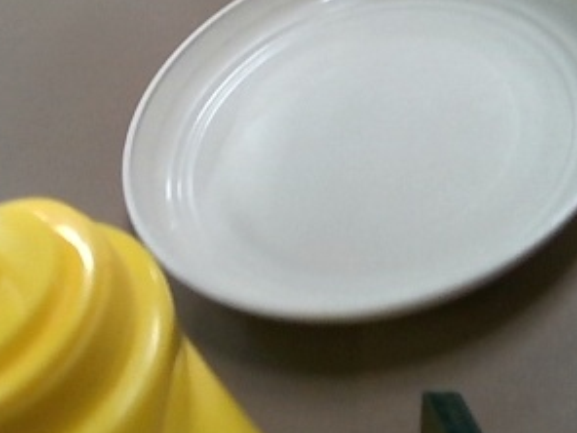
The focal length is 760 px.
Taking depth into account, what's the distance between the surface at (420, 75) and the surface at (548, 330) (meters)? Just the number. 0.13
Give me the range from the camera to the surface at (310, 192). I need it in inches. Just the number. 12
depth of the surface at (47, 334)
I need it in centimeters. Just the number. 11
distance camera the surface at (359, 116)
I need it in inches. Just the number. 12
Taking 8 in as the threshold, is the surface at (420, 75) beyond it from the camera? yes
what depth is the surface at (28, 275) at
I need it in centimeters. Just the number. 11
